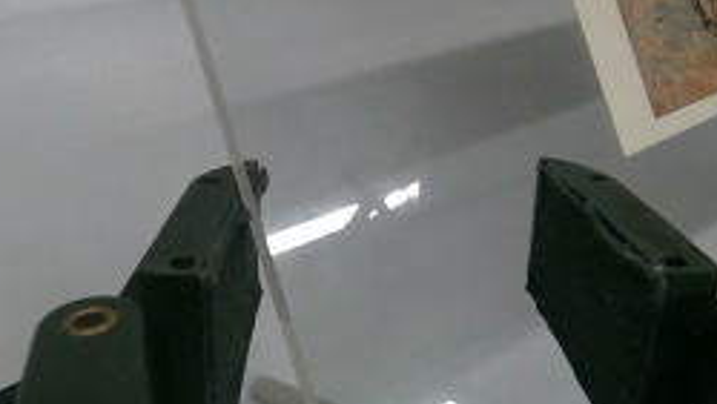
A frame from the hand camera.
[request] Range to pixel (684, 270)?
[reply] Approx. 2.8 in.
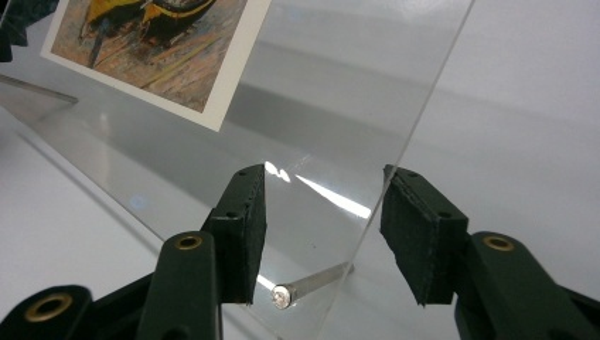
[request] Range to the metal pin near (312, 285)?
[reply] Approx. 6.1 in.
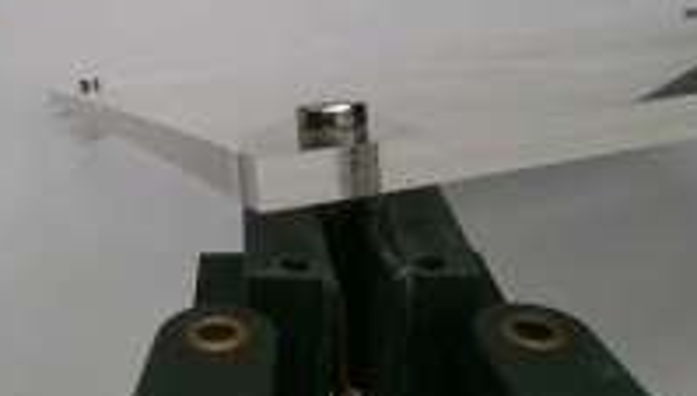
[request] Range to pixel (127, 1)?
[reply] Approx. 13.9 in.
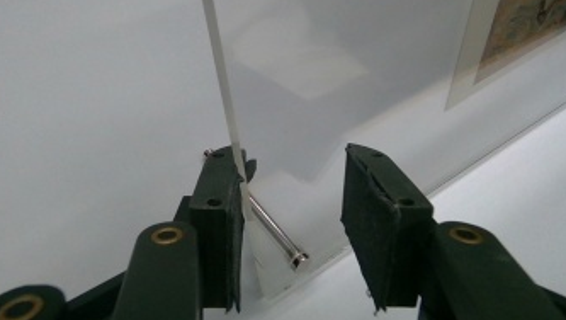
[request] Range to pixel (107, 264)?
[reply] Approx. 5.4 in.
